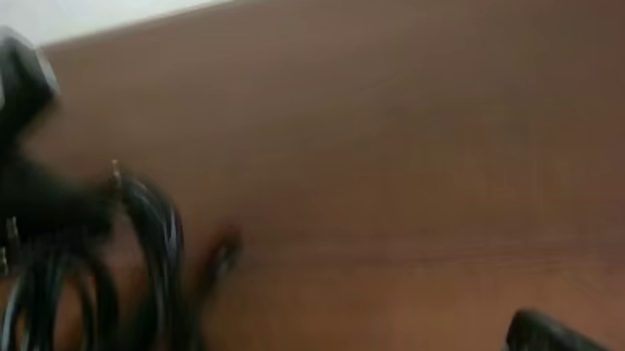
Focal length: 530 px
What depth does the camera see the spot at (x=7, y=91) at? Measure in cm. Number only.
20.0
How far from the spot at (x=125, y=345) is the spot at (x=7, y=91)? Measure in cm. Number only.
17.3
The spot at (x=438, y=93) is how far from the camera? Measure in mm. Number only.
434
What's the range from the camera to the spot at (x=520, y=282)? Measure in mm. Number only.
304
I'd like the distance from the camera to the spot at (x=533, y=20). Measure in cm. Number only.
47.2
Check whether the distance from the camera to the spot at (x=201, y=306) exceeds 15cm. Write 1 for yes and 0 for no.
1
